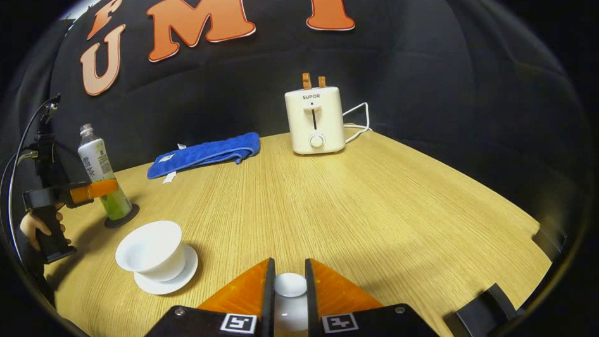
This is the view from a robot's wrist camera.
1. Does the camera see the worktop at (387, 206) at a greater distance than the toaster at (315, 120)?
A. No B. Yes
A.
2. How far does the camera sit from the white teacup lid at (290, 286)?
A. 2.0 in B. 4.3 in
B.
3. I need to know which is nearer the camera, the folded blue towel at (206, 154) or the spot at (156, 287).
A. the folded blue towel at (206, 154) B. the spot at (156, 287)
B.
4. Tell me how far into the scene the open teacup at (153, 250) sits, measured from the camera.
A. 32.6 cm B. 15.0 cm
B.
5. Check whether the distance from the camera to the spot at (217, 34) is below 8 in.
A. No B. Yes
A.
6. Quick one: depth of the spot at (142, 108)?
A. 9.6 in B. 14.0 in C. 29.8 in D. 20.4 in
D.
